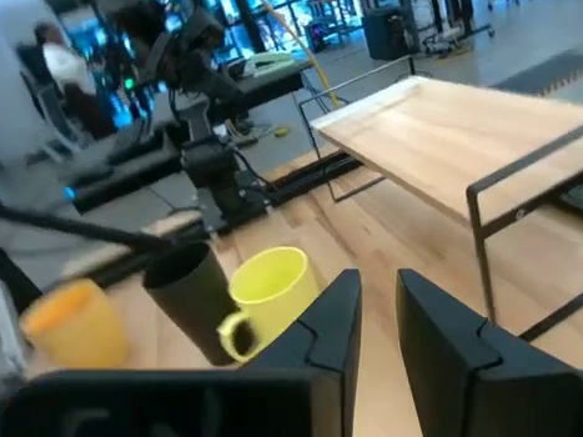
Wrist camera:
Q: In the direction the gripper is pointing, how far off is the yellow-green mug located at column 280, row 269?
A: ~33 cm
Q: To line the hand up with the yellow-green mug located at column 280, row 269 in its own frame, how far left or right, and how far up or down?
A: left 9 cm and down 17 cm
